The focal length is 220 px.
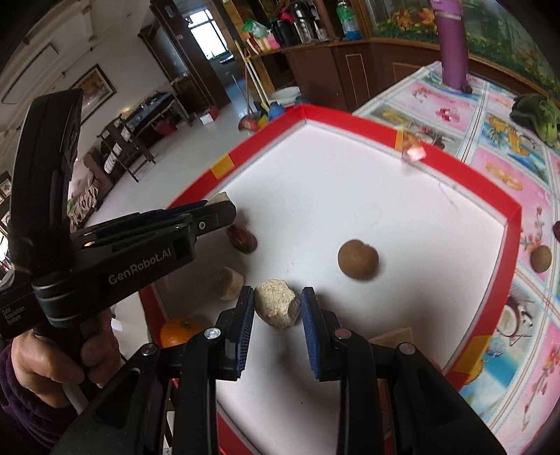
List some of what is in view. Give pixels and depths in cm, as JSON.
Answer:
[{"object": "round brown fruit", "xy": [357, 259], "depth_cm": 11.7}]

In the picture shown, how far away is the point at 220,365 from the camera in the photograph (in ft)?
0.21

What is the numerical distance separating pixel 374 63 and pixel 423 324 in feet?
4.83

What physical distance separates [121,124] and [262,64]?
218.8cm

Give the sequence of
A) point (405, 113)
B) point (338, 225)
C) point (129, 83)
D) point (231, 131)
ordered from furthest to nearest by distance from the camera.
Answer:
point (129, 83)
point (231, 131)
point (405, 113)
point (338, 225)

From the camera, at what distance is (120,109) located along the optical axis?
9.863ft

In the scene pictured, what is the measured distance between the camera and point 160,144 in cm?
317.3

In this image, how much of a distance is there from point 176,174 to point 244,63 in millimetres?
1339

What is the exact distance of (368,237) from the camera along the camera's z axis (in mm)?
145

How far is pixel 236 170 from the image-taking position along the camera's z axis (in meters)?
0.23

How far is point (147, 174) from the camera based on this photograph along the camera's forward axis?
2533 mm

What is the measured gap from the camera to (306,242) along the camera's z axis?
15.7cm

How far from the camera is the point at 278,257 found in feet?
0.52

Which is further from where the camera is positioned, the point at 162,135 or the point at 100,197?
the point at 162,135

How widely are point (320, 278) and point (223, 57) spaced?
531.0cm

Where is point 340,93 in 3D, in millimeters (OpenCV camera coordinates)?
(417, -956, 1167)

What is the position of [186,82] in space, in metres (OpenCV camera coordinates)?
(-1.585, -2.673, 2.790)

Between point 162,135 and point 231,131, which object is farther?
point 162,135
